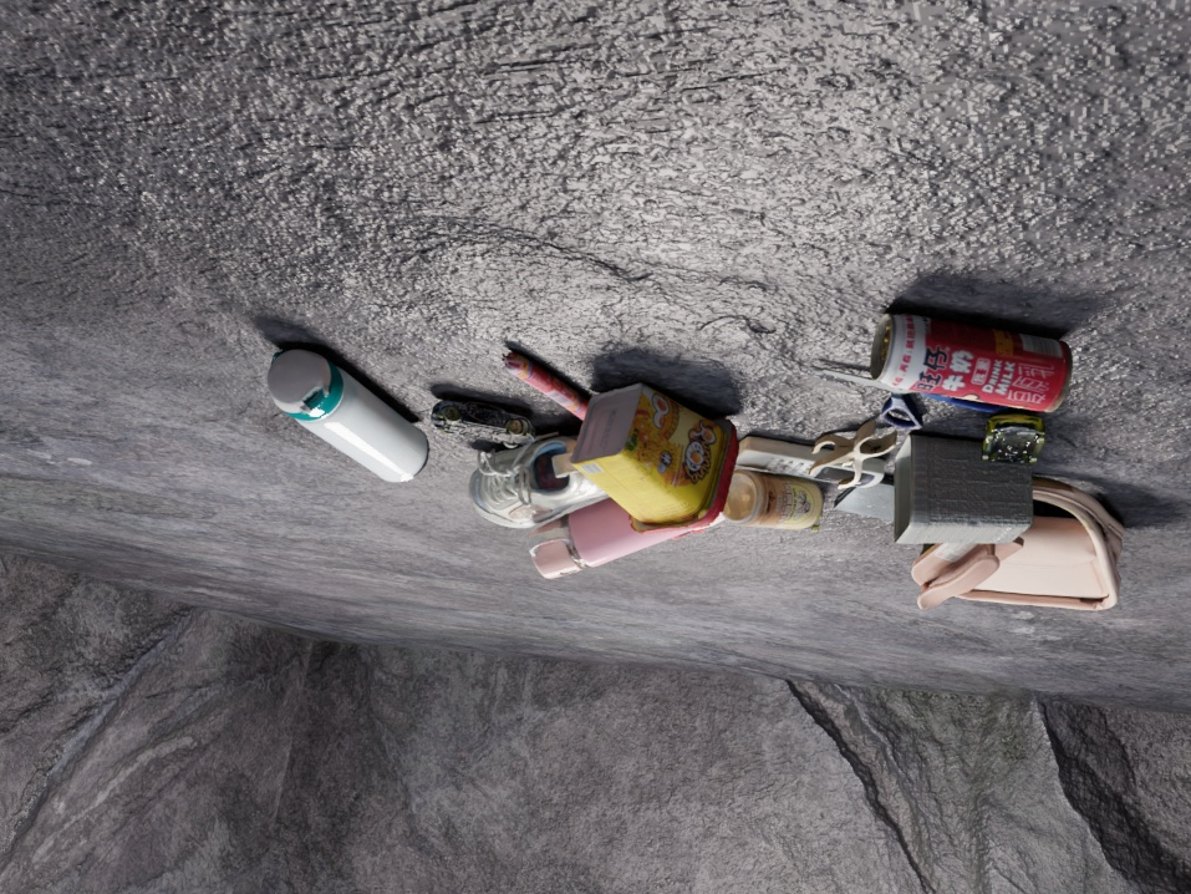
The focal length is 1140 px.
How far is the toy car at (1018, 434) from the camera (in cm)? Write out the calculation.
Edge pixels: (983, 439), (1045, 439)
Physical size across the line of sight ≈ 5.3 cm
Apparent size = 1045 - 983 = 62 px
Depth = focal length × physical size / apparent size = 1140 × 5.3 / 62 = 97.5 cm
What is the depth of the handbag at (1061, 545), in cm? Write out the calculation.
Edge pixels: (964, 597), (1118, 597)
Physical size across the line of sight ≈ 16.5 cm
Apparent size = 1118 - 964 = 154 px
Depth = focal length × physical size / apparent size = 1140 × 16.5 / 154 = 122.1 cm
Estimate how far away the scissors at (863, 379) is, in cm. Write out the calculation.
Edge pixels: (812, 363), (992, 415)
Physical size across the line of sight ≈ 15.6 cm
Apparent size = √((992 - 812)² + (415 - 363)²) = 187 px
Depth = focal length × physical size / apparent size = 1140 × 15.6 / 187 = 95.1 cm
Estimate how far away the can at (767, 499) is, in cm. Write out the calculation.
Edge pixels: (728, 493), (823, 508)
Physical size across the line of sight ≈ 10.2 cm
Apparent size = √((823 - 728)² + (508 - 493)²) = 96 px
Depth = focal length × physical size / apparent size = 1140 × 10.2 / 96 = 121.1 cm
